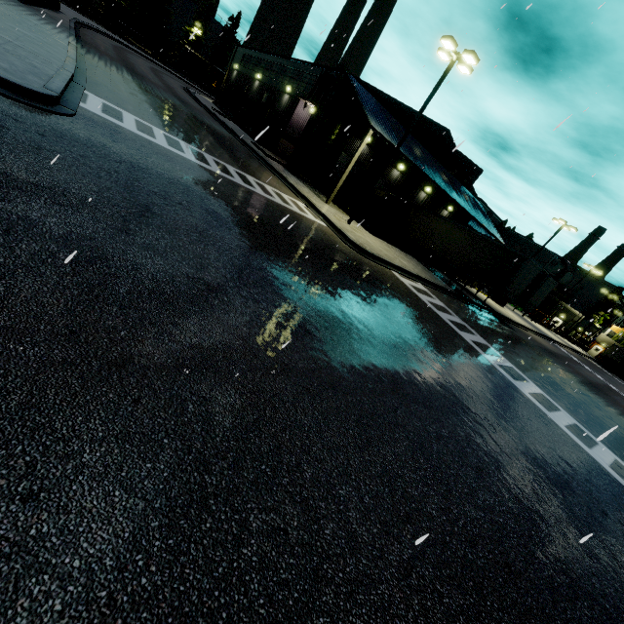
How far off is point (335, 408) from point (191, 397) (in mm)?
2062

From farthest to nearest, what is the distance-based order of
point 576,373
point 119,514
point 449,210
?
point 449,210
point 576,373
point 119,514

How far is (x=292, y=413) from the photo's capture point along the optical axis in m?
3.90

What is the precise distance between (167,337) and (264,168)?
20.2 m

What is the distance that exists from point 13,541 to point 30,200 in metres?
4.57

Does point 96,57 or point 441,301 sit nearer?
point 441,301

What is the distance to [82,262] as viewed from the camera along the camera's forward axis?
402 centimetres

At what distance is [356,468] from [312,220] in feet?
43.3

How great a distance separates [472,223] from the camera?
4134cm

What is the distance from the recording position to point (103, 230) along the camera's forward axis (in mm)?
4863

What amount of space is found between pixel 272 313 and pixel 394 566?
3920 millimetres

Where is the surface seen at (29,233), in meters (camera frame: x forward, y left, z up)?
(3.92, 3.55, 0.99)

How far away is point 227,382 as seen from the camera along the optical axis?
147 inches

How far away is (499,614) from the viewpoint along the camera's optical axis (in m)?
3.22

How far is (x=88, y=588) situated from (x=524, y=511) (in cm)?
589

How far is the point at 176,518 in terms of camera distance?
2354 mm

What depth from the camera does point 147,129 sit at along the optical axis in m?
11.8

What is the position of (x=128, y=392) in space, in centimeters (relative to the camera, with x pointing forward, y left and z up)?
(295, 173, -76)

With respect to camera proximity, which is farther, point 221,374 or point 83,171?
point 83,171

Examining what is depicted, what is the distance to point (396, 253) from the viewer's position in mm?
21250

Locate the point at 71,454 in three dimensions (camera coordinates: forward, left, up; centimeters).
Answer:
(231, 178, -106)

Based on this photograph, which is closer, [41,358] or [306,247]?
[41,358]

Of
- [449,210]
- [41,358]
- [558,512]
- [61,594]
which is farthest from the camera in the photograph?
[449,210]
